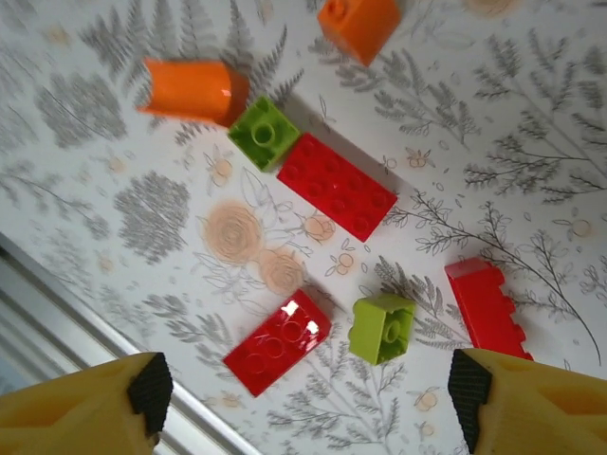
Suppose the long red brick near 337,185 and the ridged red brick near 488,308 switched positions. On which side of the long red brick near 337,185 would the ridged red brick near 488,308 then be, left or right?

Left.

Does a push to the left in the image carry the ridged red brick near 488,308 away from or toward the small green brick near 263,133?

Toward.

